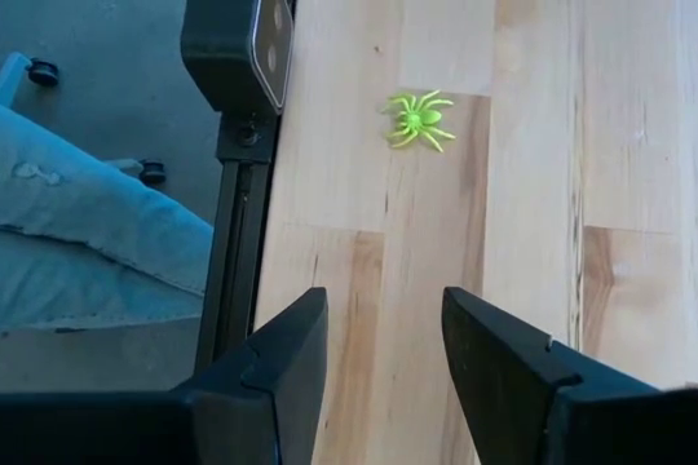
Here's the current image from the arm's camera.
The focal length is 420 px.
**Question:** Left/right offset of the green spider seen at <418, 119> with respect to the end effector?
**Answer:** Right by 18 millimeters.

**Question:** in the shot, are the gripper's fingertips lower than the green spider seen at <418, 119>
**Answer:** Yes.

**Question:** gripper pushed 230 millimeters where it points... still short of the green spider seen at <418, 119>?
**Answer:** No.

